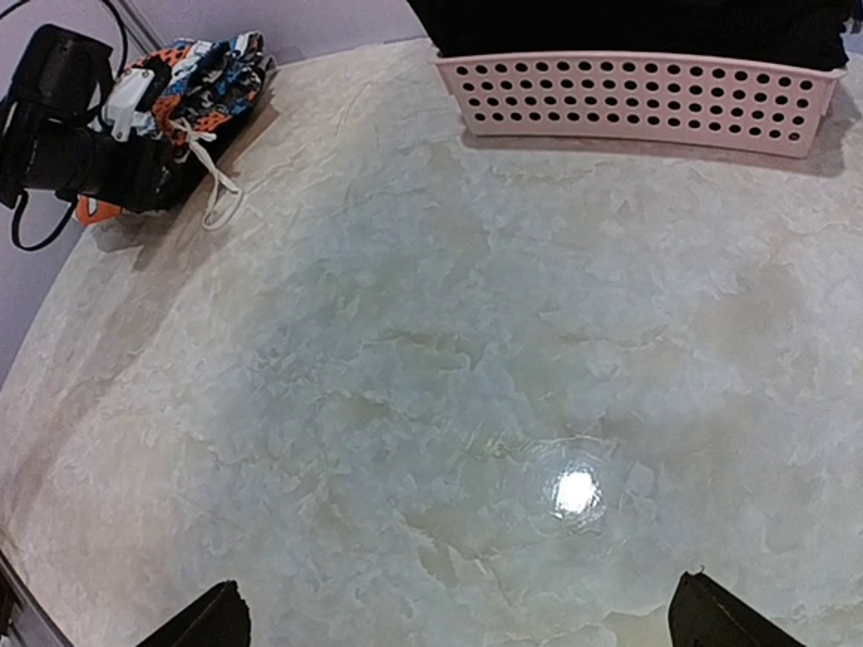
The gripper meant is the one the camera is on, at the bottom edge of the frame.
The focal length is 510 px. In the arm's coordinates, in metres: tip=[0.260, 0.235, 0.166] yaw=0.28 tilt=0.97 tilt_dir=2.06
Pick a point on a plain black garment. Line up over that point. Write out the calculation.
Plain black garment: at (798, 33)
Spot straight below the gripper: (557, 608)
Error right in the image ≈ 0.222 m
Error up in the image ≈ 0.297 m
Image right, in the arm's axes = (cos(yaw), sin(yaw)) = (cos(0.28), sin(0.28)) = (0.961, 0.276)
Image up, in the arm's axes = (-sin(yaw), cos(yaw)) = (-0.276, 0.961)
Move = error right · image right + error up · image up = 0.222 · (0.961, 0.276) + 0.297 · (-0.276, 0.961) = (0.131, 0.347) m
New position = tip + move = (0.260, 0.235) + (0.131, 0.347) = (0.391, 0.582) m
Length of the move = √(0.131² + 0.347²) = 0.371 m
Already lined up (within 0.02 m)? 0.371 ≥ 0.02, so no
